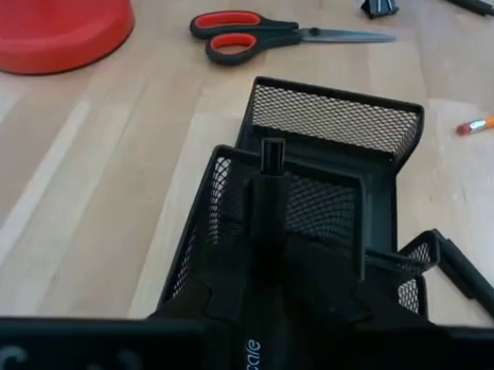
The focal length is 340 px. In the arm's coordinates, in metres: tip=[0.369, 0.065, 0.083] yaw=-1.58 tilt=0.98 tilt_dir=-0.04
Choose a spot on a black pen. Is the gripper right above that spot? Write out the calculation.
Black pen: at (267, 196)
Spot straight below the gripper: (257, 254)
Error right in the image ≈ 0.000 m
Error up in the image ≈ 0.007 m
Image right, in the arm's axes = (cos(yaw), sin(yaw)) = (cos(-1.58), sin(-1.58)) = (-0.009, -1.000)
Image up, in the arm's axes = (-sin(yaw), cos(yaw)) = (1.000, -0.009)
Move = error right × image right + error up × image up = 0.000 × (-0.009, -1.000) + 0.007 × (1.000, -0.009) = (0.007, 0.000) m
Goal = tip + move = (0.369, 0.065) + (0.007, 0.000) = (0.376, 0.065) m
Length of the move = √(0.007² + 0.000²) = 0.007 m
Lined up (within 0.02 m)? 0.007 < 0.02, so yes
